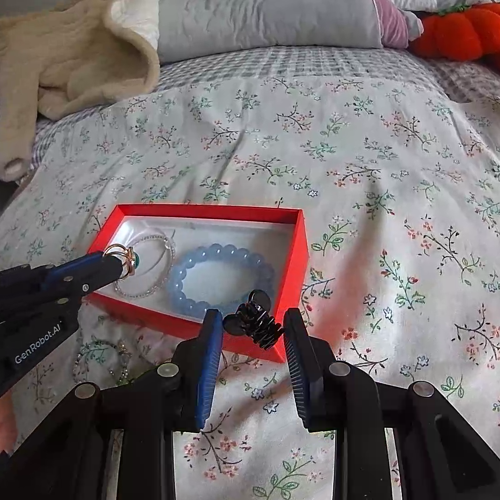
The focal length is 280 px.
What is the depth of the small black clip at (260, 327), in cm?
11.8
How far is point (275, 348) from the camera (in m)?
0.16
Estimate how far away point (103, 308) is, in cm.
22.8
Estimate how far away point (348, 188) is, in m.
0.27
